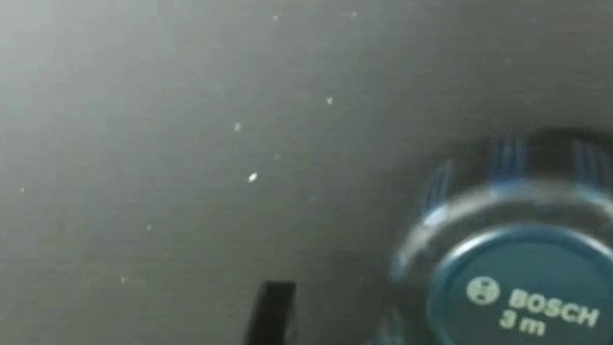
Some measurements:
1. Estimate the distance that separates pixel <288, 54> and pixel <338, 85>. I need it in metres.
0.013 metres
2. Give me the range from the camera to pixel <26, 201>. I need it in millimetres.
211 millimetres
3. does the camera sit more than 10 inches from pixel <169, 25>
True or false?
false
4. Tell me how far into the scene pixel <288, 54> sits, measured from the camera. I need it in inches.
7.1 inches
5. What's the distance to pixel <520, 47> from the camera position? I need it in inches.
6.5 inches
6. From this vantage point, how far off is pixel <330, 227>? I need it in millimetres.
192 millimetres
